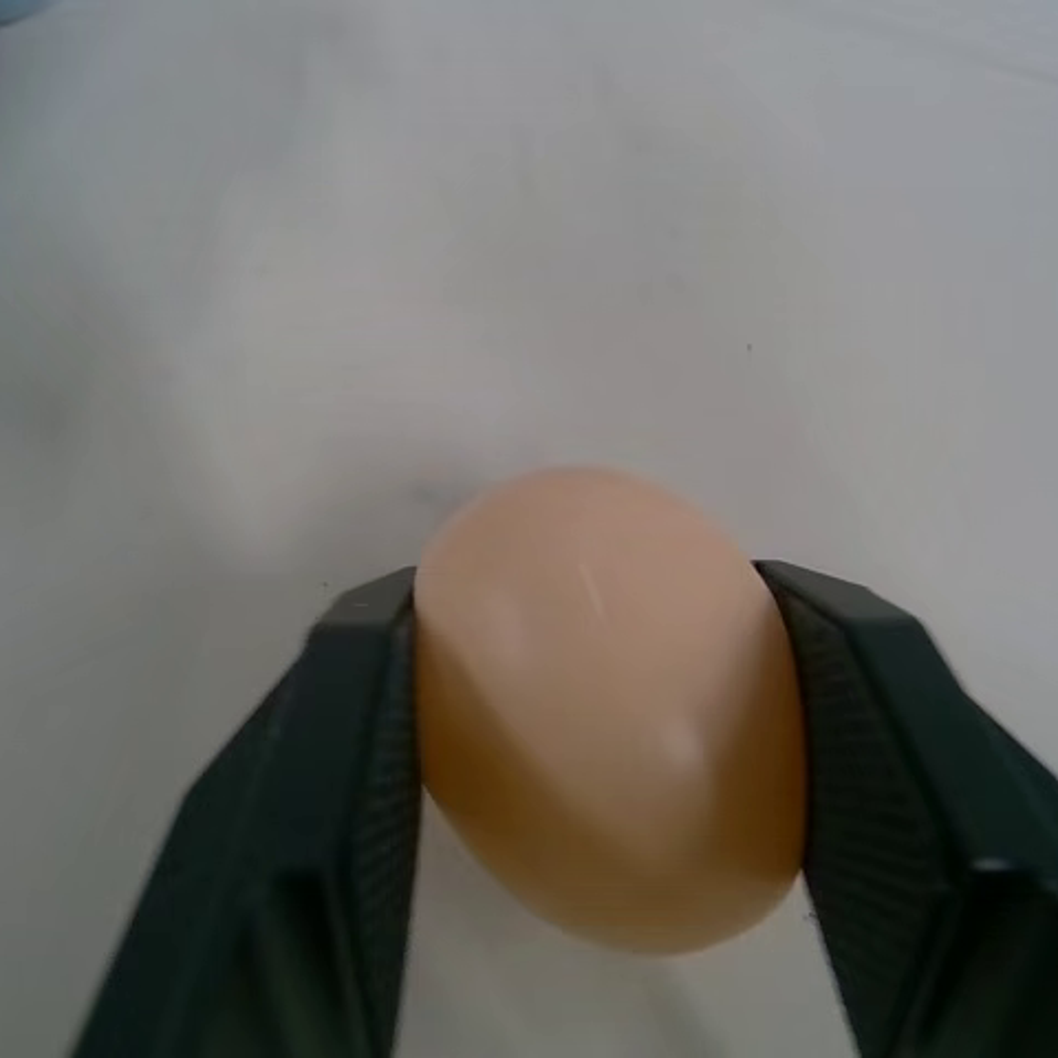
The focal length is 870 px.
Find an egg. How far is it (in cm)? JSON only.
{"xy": [607, 702], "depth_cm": 7.5}
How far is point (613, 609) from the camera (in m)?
0.078
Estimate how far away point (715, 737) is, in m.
0.075
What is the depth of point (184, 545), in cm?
13.1
